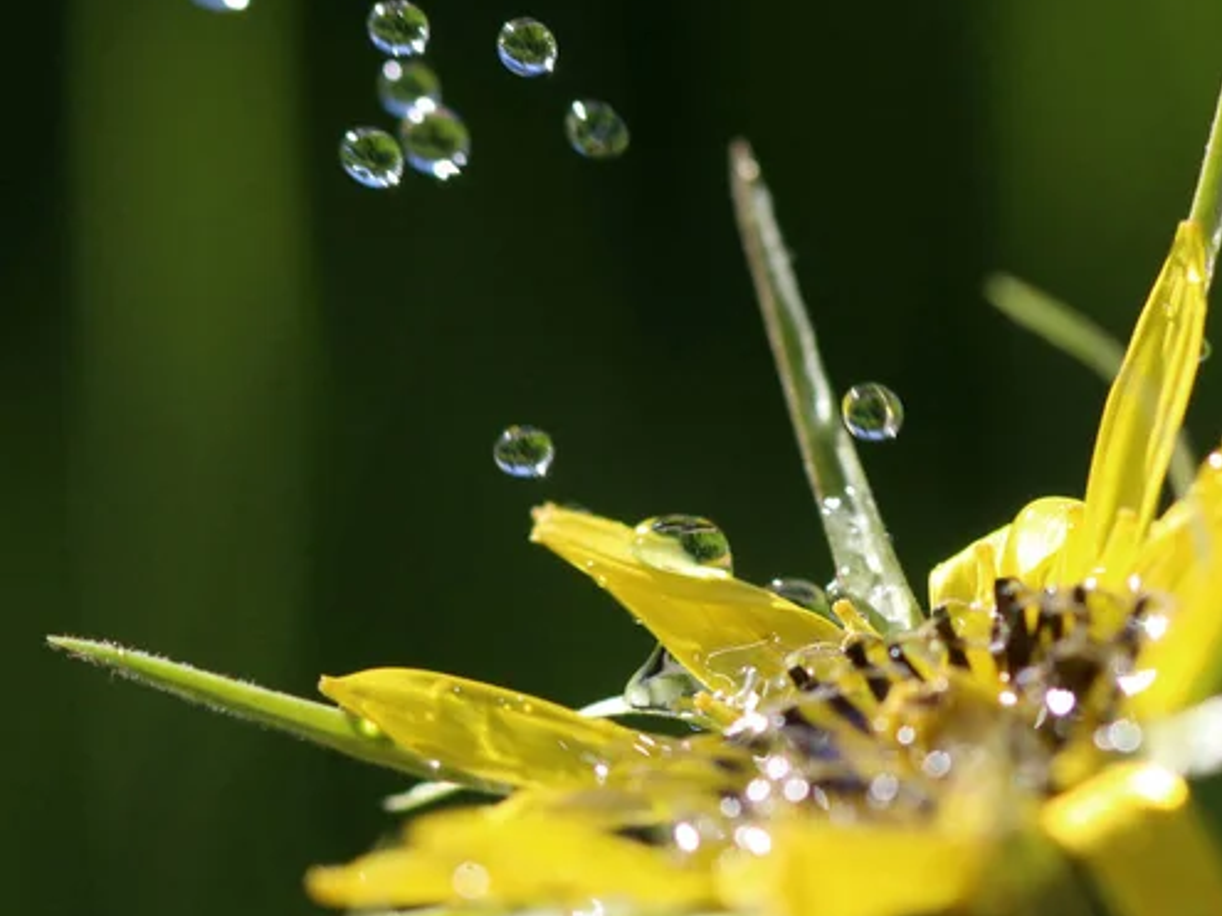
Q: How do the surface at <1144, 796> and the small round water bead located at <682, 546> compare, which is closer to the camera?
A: the surface at <1144, 796>
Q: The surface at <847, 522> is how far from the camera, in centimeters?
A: 13.2 centimeters
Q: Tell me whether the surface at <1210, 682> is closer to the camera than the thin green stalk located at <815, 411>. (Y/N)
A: Y
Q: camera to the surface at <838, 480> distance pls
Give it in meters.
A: 0.132 meters
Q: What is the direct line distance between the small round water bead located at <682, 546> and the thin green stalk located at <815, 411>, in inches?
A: 0.4 inches
